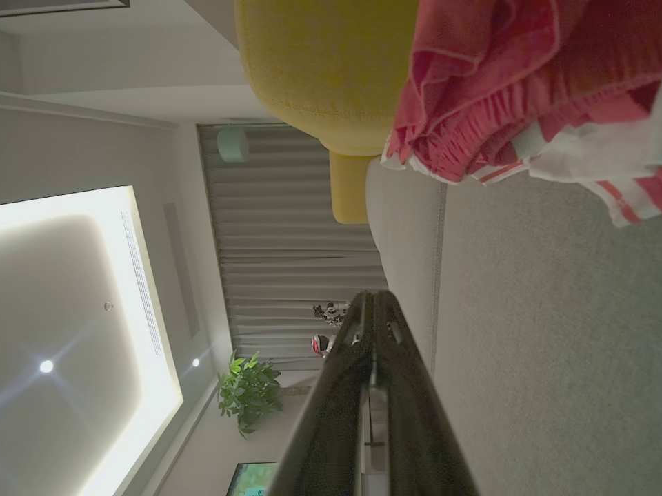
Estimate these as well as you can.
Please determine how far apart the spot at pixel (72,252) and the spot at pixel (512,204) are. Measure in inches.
118.1
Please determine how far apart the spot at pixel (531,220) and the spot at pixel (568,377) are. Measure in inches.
3.8
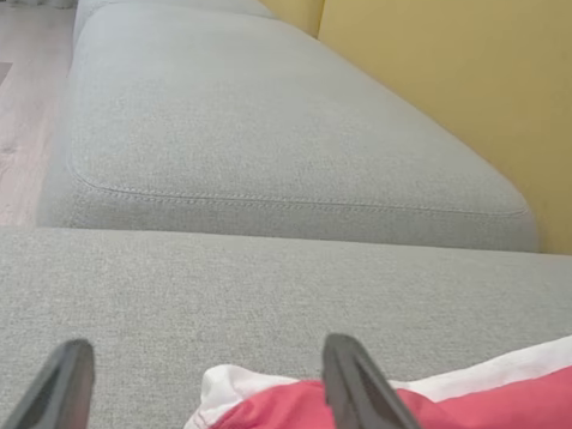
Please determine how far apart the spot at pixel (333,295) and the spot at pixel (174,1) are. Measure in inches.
57.2
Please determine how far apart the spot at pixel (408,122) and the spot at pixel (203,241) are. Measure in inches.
19.4
